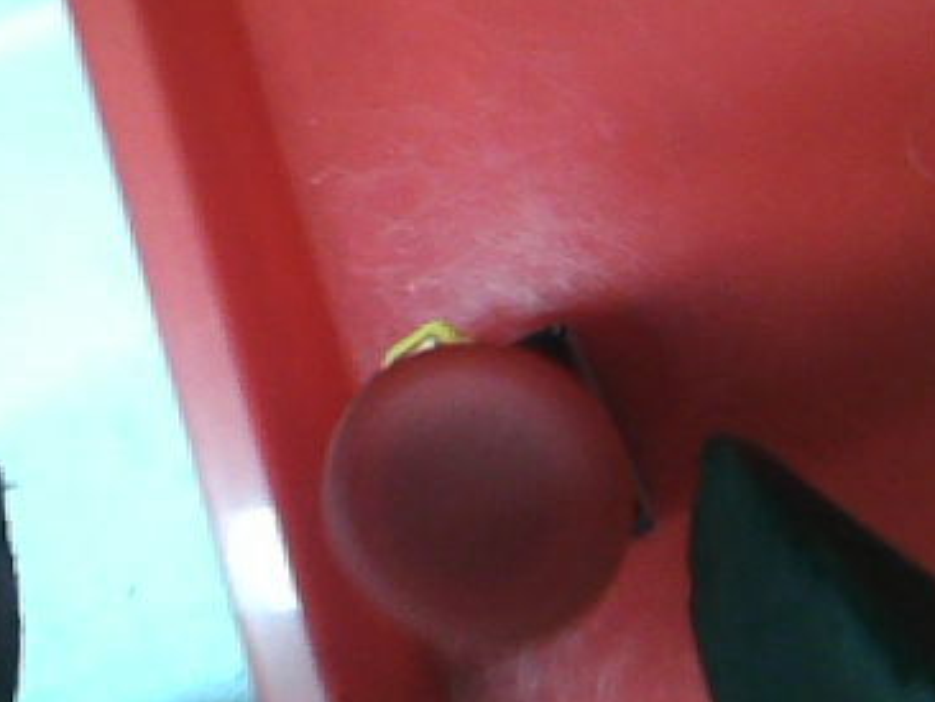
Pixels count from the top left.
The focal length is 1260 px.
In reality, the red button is 3.7 cm wide.
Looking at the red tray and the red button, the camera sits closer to the red button.
